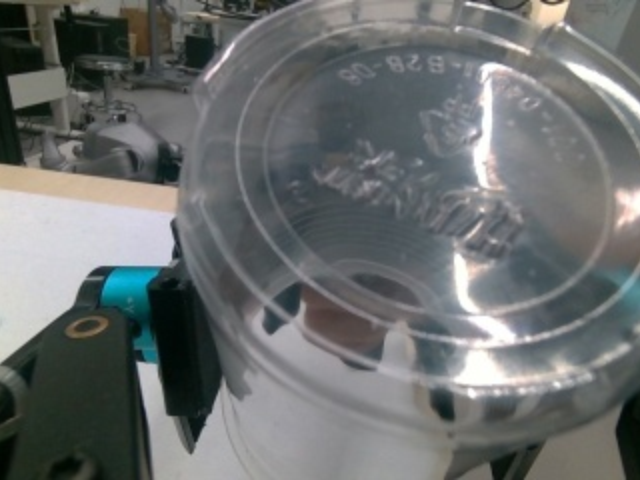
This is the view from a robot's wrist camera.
Compare the depth of the spot at pixel (x=65, y=303) and the spot at pixel (x=75, y=47). Which is farther? -> the spot at pixel (x=75, y=47)
Compare the depth of the spot at pixel (x=13, y=303) and the spot at pixel (x=69, y=93). Which is farther? -> the spot at pixel (x=69, y=93)
Compare the depth of the spot at pixel (x=139, y=187) and the spot at pixel (x=111, y=37). Which is farther? -> the spot at pixel (x=111, y=37)
What's the range from the camera to the spot at pixel (x=151, y=219)? -> 49.2 cm
Estimate the distance that separates the spot at pixel (x=65, y=303) and the spot at pixel (x=69, y=93). -> 255.2 cm
